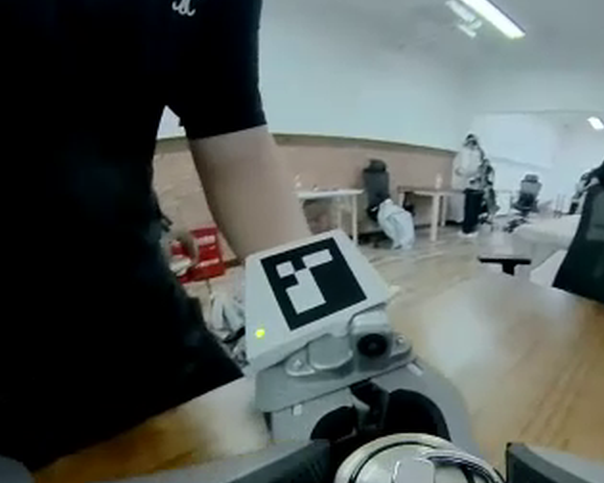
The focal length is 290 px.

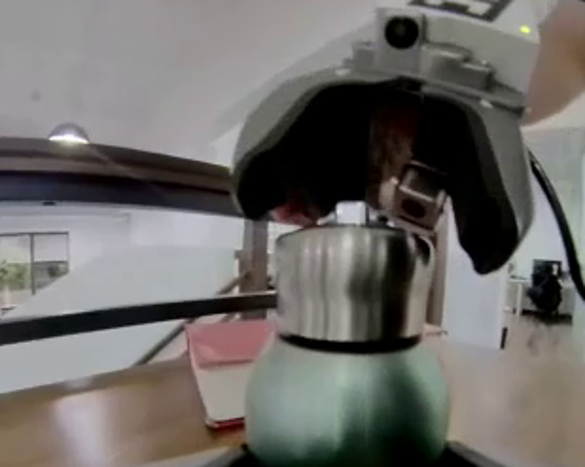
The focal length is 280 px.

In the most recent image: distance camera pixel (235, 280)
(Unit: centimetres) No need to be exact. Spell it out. Two hundred twenty-four centimetres.
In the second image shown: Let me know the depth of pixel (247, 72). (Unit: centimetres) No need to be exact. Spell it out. Two hundred twenty centimetres.
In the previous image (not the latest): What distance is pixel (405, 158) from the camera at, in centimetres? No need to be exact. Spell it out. Four hundred fifty-five centimetres.
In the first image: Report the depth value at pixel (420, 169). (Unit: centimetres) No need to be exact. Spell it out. Four hundred sixty-six centimetres.
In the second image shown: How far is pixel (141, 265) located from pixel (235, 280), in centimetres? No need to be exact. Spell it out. Seventy-three centimetres.
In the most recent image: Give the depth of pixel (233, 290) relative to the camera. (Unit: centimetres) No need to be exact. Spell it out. Two hundred twenty-two centimetres.
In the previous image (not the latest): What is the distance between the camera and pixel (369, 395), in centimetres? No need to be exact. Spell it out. Sixteen centimetres.
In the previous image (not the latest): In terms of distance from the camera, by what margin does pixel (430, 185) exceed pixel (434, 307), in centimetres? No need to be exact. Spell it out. Four hundred thirty-one centimetres.
